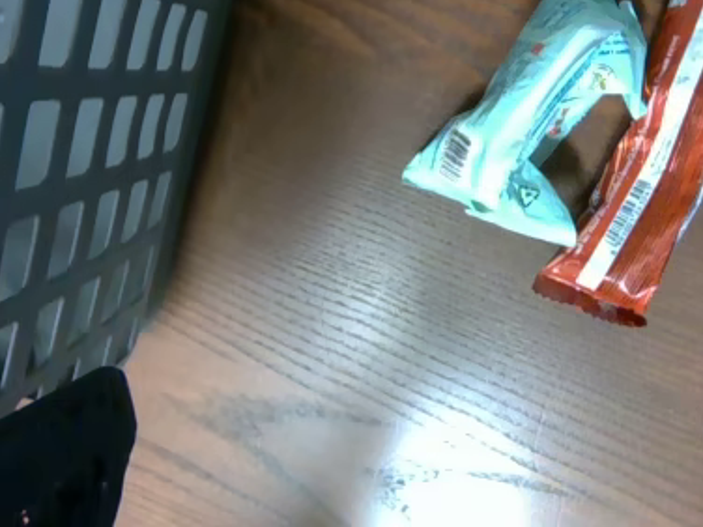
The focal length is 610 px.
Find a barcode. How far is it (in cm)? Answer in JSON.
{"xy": [629, 212], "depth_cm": 26.1}
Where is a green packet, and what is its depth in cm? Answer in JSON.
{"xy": [574, 58], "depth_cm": 23.9}
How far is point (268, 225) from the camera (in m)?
0.319
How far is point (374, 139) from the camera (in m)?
0.304
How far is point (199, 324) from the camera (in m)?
0.333
